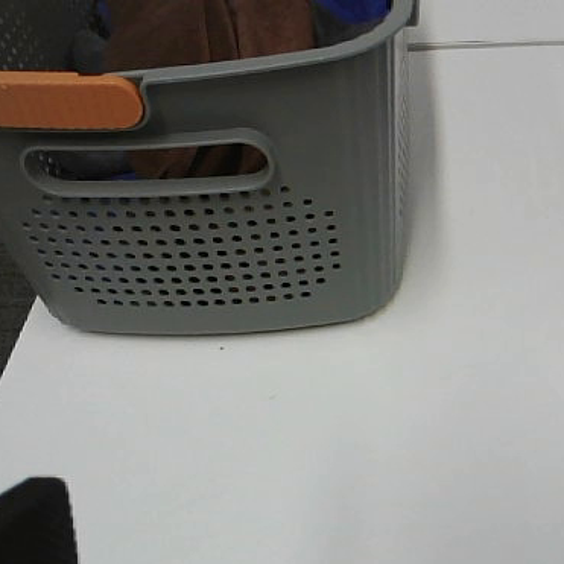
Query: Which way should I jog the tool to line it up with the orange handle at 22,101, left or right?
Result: Left, no doubt.
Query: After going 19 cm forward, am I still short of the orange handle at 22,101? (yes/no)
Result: Yes.
